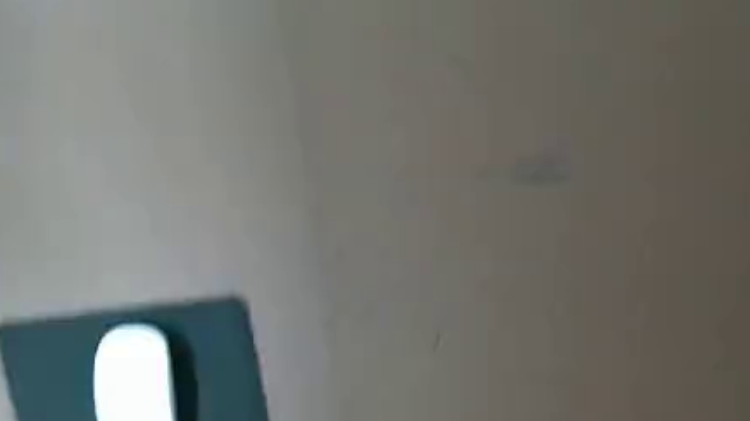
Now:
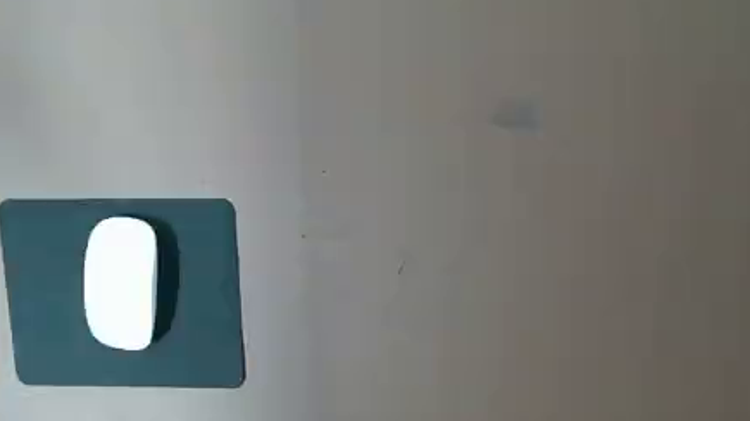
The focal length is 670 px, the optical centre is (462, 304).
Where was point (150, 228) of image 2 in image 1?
[161, 334]
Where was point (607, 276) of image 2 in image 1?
[659, 331]
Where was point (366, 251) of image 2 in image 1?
[394, 333]
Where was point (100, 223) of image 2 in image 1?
[107, 334]
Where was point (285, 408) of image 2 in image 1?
out of view
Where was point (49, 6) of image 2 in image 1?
[23, 111]
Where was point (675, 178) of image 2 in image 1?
[721, 218]
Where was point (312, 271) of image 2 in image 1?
[339, 361]
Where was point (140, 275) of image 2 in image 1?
[155, 387]
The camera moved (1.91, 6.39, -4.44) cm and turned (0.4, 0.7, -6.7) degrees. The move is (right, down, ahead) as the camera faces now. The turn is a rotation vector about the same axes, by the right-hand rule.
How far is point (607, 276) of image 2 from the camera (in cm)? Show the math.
In image 1: (659, 331)
Lens distortion: small
Corrected for the turn = (659, 331) rotated by (-0.4, -0.7, 6.7) degrees = (645, 358)
Disparity in y = 358 - 276 = 82 px
Pixels from centre = 358 - 304 = 54 px
Depth = (focal length * move down - pixels from centre * move ahead) / disparity = (670 * 6.39 - 54 * (-4.44)) / 82 = (4281.3 - (-239.76)) / 82 = 4521.06 / 82 = 55.1 cm
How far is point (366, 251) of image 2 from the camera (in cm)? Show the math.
In image 1: (394, 333)
Lens distortion: small
Corrected for the turn = (394, 333) rotated by (-0.4, -0.7, 6.7) degrees = (383, 329)
Disparity in y = 329 - 251 = 78 px
Pixels from centre = 329 - 304 = 25 px
Depth = (focal length * move down - pixels from centre * move ahead) / disparity = (670 * 6.39 - 25 * (-4.44)) / 78 = (4281.3 - (-111)) / 78 = 4392.3 / 78 = 56.3 cm
